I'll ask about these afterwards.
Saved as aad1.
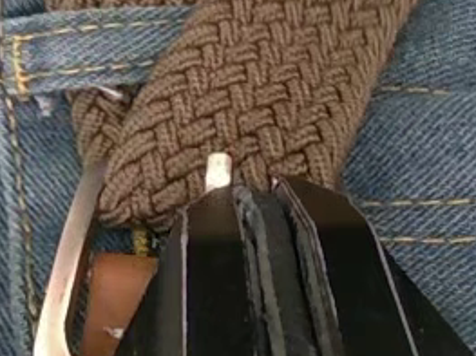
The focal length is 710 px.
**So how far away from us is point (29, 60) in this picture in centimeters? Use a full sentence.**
Point (29, 60) is at a depth of 11.5 cm.

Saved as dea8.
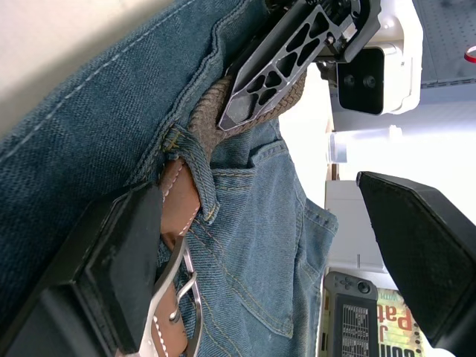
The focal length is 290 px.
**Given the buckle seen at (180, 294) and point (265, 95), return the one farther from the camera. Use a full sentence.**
Comparing point (265, 95) and the buckle seen at (180, 294), the more distant object is point (265, 95).

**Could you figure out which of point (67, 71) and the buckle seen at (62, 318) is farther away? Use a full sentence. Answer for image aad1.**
For point (67, 71) versus the buckle seen at (62, 318), the deeper object is point (67, 71).

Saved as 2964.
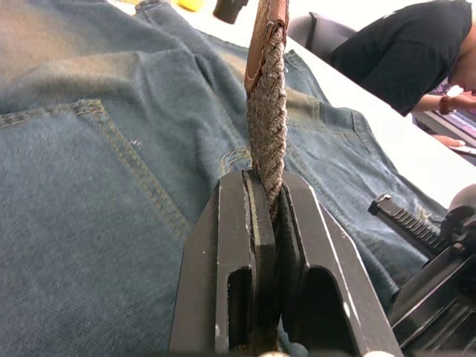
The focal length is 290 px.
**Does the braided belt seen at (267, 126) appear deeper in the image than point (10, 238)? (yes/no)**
no

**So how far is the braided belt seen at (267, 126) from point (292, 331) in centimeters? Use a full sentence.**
As the crow flies, the braided belt seen at (267, 126) to point (292, 331) is 5.0 cm.

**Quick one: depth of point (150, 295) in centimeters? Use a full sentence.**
Measured from the camera, point (150, 295) is 12.5 cm away.

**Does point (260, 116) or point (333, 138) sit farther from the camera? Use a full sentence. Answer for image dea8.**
Of the pair point (260, 116) and point (333, 138), the one farther out is point (333, 138).

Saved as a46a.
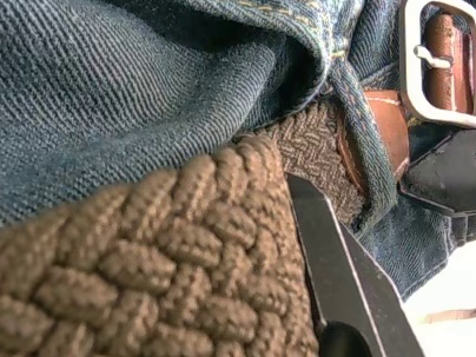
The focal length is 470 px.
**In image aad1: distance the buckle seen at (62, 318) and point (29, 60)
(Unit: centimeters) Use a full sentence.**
From the buckle seen at (62, 318) to point (29, 60) it is 4.6 cm.

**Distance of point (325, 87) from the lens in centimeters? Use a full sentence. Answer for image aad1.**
Measured from the camera, point (325, 87) is 10.3 cm away.

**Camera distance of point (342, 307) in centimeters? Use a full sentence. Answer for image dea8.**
Judging by eye, point (342, 307) is 54.6 cm from the camera.

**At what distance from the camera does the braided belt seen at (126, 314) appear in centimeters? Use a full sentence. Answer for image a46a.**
The camera is separated from the braided belt seen at (126, 314) by 5.1 cm.

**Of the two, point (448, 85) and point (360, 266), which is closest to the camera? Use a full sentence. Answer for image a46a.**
Looking at point (448, 85) and point (360, 266), what sits nearer the lens is point (360, 266).

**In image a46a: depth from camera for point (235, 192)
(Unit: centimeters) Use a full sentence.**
The range from the camera to point (235, 192) is 6.2 cm.

